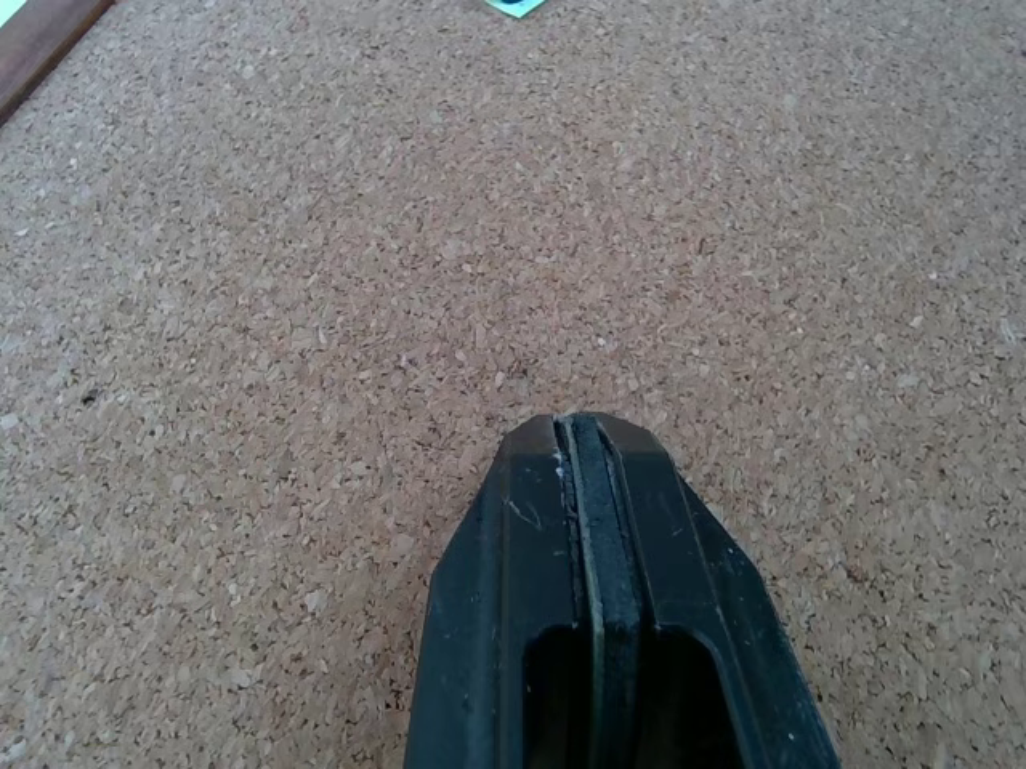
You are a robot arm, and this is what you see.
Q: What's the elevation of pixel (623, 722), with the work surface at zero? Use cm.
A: 2.9 centimeters.
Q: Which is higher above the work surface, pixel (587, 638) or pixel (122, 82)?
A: Pixel (587, 638).
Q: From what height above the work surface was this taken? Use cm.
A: 10.0 centimeters.
